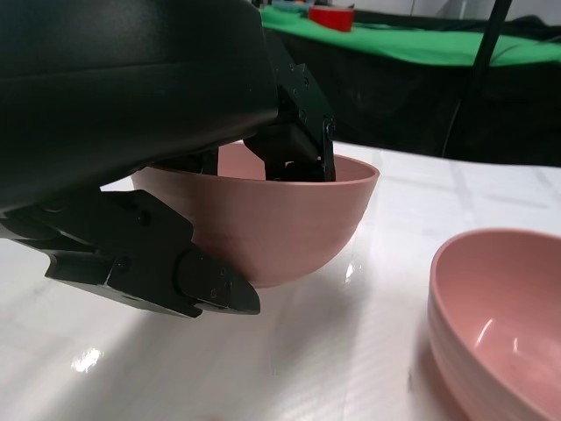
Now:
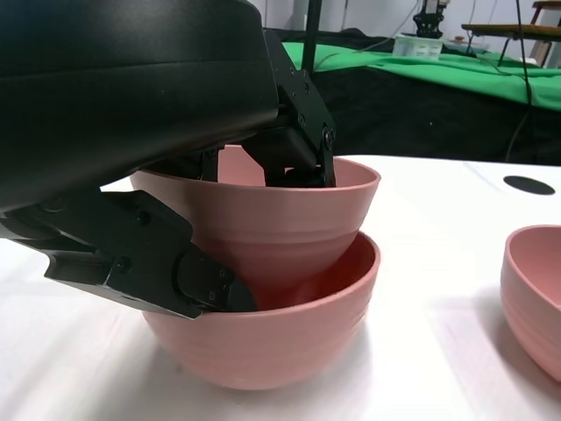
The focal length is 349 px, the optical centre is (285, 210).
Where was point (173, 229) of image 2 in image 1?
on the gripper
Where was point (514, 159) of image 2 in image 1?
out of view
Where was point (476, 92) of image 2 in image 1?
out of view
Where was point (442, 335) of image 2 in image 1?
out of view
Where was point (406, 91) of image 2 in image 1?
out of view
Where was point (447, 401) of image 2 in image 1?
out of view
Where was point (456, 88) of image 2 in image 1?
out of view
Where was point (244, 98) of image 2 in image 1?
on the gripper
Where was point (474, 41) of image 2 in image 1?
out of view
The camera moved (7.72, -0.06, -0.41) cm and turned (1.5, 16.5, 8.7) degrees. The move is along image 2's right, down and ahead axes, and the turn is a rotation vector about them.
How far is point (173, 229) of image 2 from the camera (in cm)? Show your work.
Same point in image 1: it moves with the camera, so can't triangulate
Estimated depth ≈ 9.8 cm
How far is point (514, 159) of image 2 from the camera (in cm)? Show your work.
Same point in image 1: out of view, so can't triangulate
Estimated depth ≈ 79.2 cm
